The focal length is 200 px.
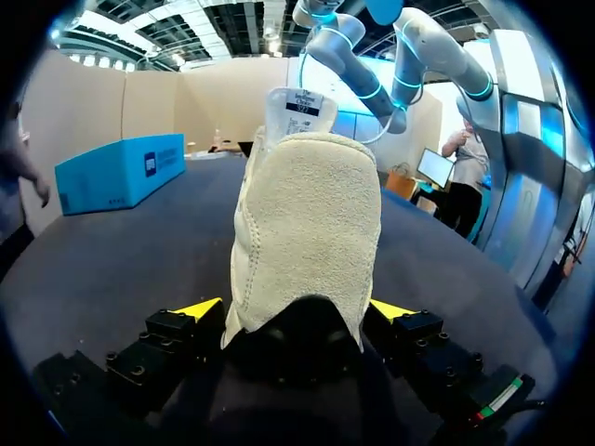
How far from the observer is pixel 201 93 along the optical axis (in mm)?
1830

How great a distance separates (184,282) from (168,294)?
0.020 metres

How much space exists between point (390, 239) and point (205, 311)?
254 mm

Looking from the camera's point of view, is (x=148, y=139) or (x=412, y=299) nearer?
(x=412, y=299)

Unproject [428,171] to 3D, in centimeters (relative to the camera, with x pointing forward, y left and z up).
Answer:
(209.8, -174.7, 74.1)

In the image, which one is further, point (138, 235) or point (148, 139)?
point (148, 139)

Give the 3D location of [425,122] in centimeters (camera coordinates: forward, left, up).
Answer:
(197.2, -176.9, 144.1)

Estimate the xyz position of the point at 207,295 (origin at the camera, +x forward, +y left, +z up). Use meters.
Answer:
(0.147, 0.074, -0.058)

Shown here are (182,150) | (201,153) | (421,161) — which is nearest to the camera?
(182,150)

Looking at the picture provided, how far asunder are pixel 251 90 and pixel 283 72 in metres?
0.424

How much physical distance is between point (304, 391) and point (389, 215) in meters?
0.339

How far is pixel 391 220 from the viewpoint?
0.323 metres

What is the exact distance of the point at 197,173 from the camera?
0.573m

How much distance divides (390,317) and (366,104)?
622mm

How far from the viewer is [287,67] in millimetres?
1708

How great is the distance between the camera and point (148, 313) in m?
0.115

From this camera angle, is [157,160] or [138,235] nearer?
[138,235]

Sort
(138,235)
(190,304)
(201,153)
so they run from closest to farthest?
(190,304) < (138,235) < (201,153)

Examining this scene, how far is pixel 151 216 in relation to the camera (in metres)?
0.268

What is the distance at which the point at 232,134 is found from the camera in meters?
2.077

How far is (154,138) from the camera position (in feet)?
1.161

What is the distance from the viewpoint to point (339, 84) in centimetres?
150.8

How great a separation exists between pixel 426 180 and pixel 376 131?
1.076 metres
